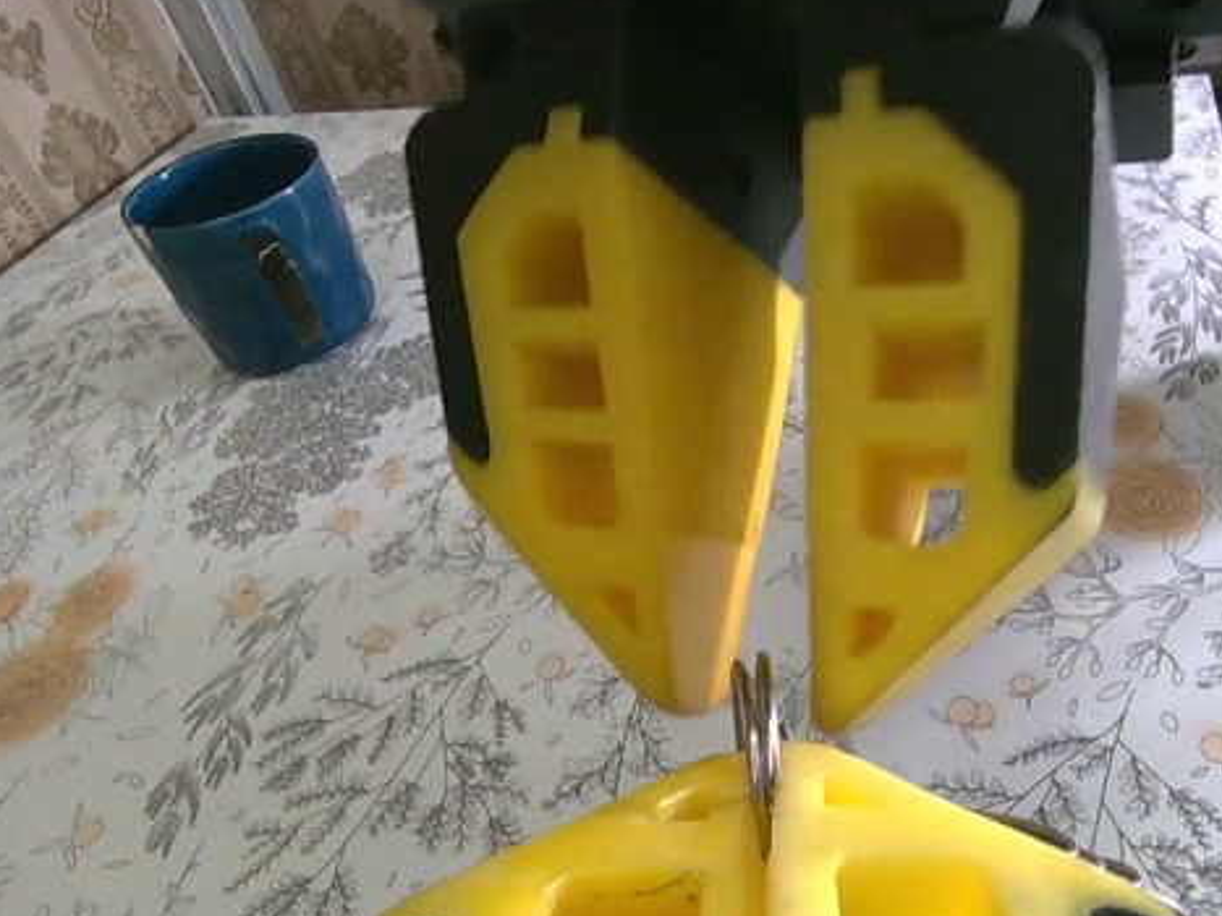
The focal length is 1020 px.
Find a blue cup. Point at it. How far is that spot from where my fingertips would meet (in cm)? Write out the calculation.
Where the fingertips would meet: pixel (769, 801), depth ≈ 9.4 cm
Blue cup: pixel (244, 229), depth ≈ 43.2 cm
Forward = object depth - fingertip depth = 43.2 - 9.4 = 33.8 cm
Right of the fingertips ≈ -21.7 cm
Down from the fingertips ≈ -11.9 cm
Distance = √(forward² + right² + down²) = √(33.8² + (-21.7)² + (-11.9)²) = 41.9 cm
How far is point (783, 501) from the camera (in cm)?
37.5
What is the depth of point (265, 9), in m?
0.769
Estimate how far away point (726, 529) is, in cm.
12.4
